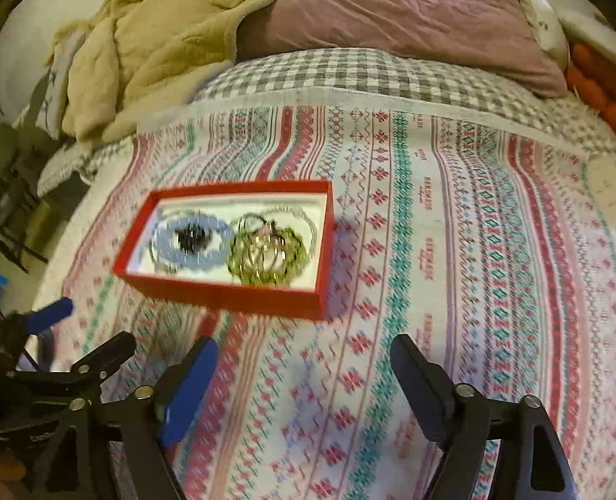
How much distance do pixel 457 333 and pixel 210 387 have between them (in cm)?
19.7

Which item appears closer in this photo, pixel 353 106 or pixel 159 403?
pixel 159 403

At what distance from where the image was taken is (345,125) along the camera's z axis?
0.31 meters

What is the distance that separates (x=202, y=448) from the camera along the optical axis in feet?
0.48

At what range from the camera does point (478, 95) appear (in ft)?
0.95

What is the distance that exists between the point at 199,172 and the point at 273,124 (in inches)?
4.75

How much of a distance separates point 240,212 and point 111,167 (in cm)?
46.3

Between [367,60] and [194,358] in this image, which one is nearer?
[194,358]

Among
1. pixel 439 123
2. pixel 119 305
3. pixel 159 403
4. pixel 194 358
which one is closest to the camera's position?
pixel 159 403

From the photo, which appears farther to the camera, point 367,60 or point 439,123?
point 367,60

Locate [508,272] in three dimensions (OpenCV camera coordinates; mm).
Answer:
(181, 16, 184)

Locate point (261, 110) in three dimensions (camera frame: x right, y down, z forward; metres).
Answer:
(-0.066, -0.202, 0.333)

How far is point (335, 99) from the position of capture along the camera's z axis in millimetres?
308

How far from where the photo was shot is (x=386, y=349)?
0.17m

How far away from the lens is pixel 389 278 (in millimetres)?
206

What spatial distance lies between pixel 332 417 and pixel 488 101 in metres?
0.46

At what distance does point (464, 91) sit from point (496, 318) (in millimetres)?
338

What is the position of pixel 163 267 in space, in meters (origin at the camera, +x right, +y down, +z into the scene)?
(-0.122, 0.013, 0.197)

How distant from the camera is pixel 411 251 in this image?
0.21 m

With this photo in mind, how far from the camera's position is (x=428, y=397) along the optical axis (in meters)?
0.07

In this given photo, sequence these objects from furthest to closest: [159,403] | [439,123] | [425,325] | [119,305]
1. [439,123]
2. [119,305]
3. [425,325]
4. [159,403]

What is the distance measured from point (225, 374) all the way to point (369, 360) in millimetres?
112

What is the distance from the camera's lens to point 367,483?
0.12 meters
